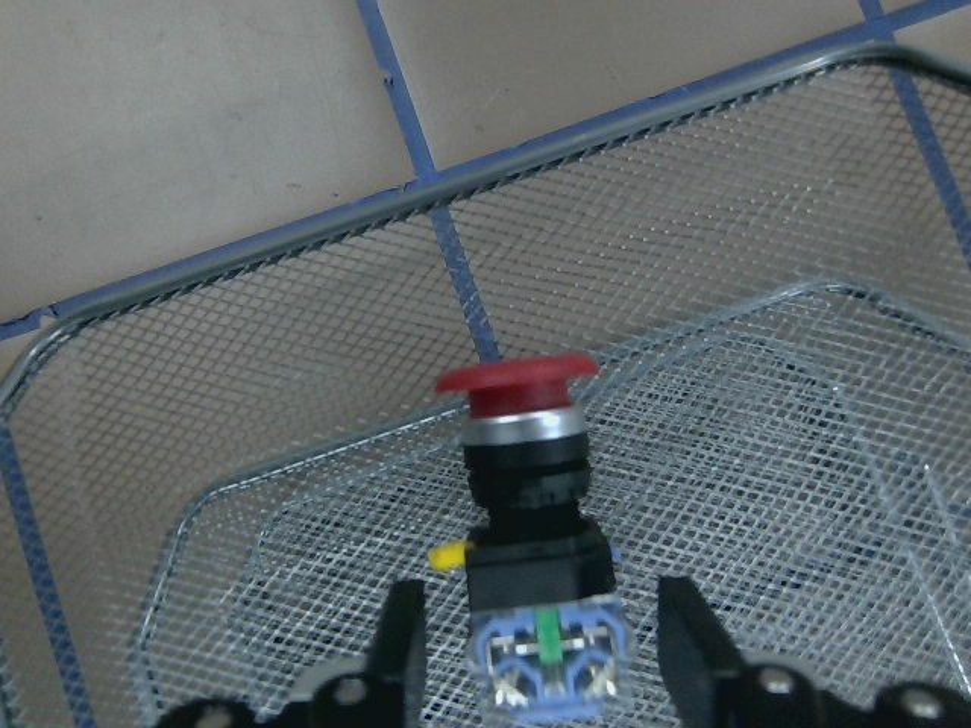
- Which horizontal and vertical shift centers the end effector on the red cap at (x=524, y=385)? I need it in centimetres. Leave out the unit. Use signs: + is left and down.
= [+0.2, -4.6]
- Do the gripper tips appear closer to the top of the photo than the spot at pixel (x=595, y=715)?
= yes
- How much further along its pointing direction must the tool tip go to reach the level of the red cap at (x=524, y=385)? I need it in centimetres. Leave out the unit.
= 5.3
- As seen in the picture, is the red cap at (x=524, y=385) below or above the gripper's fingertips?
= above
